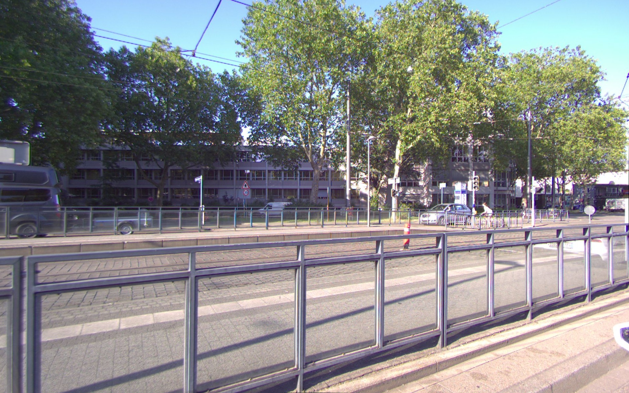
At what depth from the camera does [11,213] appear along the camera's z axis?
11.5 meters

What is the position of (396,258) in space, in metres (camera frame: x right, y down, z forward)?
(2.14, 1.54, 8.61)

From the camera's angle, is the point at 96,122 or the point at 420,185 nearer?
the point at 96,122

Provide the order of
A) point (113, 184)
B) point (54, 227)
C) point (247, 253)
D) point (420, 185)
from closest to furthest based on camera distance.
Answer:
1. point (247, 253)
2. point (54, 227)
3. point (113, 184)
4. point (420, 185)

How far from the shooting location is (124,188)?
58086mm

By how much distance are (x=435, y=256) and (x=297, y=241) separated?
4.74 metres

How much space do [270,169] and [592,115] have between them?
46729mm

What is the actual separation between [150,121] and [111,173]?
10993 millimetres

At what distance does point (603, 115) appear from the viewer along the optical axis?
1458 inches

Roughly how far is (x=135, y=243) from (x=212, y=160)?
48.6 m

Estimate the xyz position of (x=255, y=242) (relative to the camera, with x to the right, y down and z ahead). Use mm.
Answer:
(-2130, 1434, 11120)

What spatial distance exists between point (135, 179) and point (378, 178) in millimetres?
41868

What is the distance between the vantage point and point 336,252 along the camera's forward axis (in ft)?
30.6

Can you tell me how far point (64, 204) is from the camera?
40.2ft

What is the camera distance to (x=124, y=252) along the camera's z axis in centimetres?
904

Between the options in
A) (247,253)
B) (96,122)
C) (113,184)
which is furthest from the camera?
(113,184)

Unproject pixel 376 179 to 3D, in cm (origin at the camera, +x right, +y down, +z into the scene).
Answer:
(1058, -337, 5743)

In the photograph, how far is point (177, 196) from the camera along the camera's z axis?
55.0 meters

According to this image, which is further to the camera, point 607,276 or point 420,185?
point 420,185

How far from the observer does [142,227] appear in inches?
467

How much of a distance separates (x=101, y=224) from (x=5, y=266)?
4.20 meters

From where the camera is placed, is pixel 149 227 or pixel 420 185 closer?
pixel 149 227

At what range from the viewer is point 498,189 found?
56.7 m
